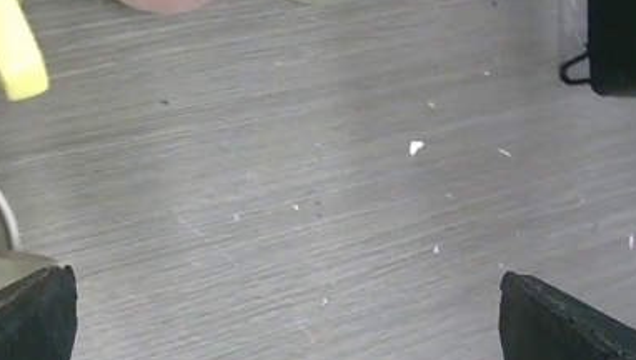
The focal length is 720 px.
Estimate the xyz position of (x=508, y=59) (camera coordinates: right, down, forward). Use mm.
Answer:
(118, -75, 453)

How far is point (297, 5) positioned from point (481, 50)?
0.405 feet

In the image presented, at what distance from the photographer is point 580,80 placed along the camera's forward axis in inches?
18.11

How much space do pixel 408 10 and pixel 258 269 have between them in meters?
0.17

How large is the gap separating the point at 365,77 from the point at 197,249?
13.6cm

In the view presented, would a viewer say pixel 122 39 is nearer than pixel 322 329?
Yes

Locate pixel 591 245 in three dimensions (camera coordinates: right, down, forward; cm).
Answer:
(18.3, 4.4, 48.4)

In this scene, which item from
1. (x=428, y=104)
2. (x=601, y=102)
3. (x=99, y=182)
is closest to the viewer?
(x=99, y=182)

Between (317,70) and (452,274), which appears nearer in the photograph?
(317,70)

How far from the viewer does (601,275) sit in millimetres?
489

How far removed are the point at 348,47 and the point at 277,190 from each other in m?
0.09

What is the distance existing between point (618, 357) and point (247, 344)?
1.004 feet

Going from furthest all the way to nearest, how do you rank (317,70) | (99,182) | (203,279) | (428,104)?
(428,104) > (317,70) > (203,279) > (99,182)

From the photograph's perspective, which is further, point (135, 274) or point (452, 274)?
point (452, 274)

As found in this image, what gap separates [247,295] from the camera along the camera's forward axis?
15.17 inches

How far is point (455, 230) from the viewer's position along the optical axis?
0.44 m

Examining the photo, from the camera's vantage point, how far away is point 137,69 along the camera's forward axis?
0.36 m

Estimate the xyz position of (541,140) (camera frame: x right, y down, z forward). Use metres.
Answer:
(0.143, -0.025, 0.466)

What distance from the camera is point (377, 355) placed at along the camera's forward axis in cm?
41.9

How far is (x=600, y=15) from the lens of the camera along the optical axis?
43.5cm

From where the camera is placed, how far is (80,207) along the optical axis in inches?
13.73

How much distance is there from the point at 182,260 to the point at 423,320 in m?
0.15

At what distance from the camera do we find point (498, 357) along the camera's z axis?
0.46 m
